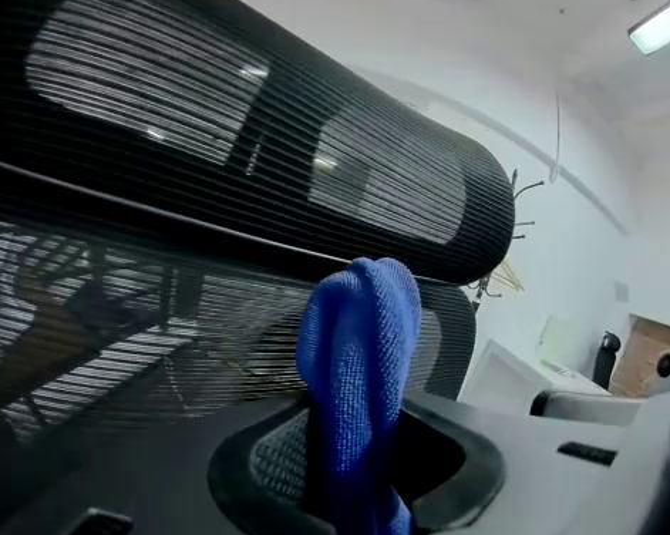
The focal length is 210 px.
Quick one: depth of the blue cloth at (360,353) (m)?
roughly 0.068m
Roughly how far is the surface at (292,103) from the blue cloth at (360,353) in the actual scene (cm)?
roughly 12.8cm
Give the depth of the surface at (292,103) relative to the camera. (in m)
roughly 0.103m
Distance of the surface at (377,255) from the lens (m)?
roughly 0.135m
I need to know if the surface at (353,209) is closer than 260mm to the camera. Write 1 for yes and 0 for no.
1
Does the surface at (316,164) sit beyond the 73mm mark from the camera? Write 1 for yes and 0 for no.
1
